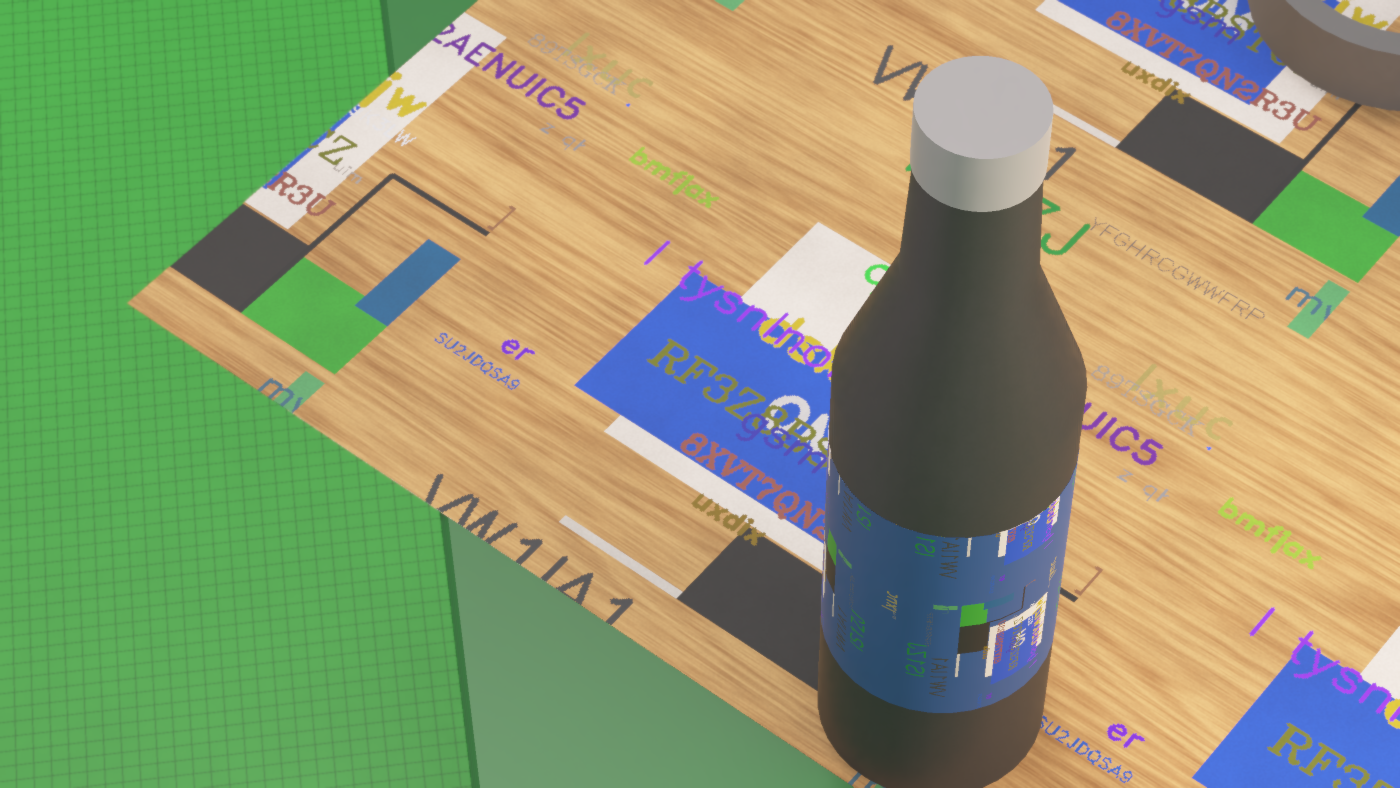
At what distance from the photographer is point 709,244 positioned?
1041mm

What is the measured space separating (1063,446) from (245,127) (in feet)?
3.663

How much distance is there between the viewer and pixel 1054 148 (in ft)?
3.490

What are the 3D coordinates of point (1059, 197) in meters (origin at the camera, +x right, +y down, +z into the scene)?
(0.106, -0.058, 1.052)

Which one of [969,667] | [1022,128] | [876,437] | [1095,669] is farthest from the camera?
[1095,669]

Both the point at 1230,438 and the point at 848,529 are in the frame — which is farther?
the point at 1230,438

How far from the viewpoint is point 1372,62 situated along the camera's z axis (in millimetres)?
1059

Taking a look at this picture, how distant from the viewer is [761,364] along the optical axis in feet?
3.323

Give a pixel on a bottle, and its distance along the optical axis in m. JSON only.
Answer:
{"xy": [952, 455], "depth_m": 0.812}

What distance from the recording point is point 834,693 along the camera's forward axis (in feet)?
3.000

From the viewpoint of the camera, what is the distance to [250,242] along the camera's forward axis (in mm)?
1041

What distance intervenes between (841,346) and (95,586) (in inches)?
36.60

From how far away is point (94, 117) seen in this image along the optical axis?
6.188ft

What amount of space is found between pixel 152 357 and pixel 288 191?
0.749m

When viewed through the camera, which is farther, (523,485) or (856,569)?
(523,485)

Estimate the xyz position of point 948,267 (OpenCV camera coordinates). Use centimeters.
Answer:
(5.5, -2.8, 78.1)

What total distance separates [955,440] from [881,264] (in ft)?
0.758

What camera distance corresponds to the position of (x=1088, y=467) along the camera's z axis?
3.248 ft
